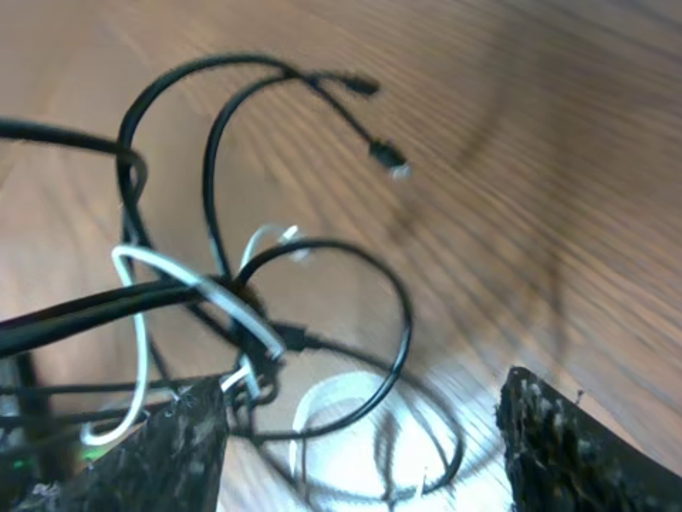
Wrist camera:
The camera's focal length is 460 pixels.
### Any idea how far the surface at (594, 54) is from the surface at (63, 417), in meters? No need to be exact. Format: JSON
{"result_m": 0.60}

### Find the distance between the surface at (594, 54) and the camera. In meters, please. No need to be exact. Format: JSON
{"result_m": 0.26}

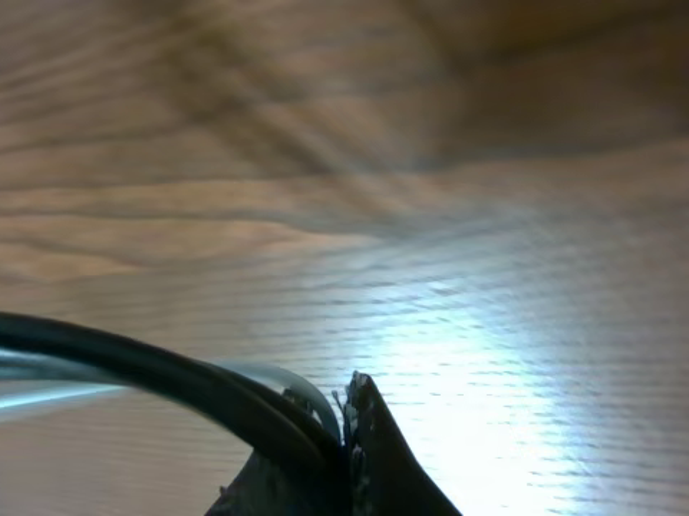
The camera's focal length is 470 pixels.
### Any idea how far the surface at (62, 159) is from the surface at (520, 370), in meters? No need to be exact. Format: JSON
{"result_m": 0.20}

### Find the distance between the surface at (520, 370) and the camera. In meters, please. No need to be exact. Format: JSON
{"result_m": 0.15}

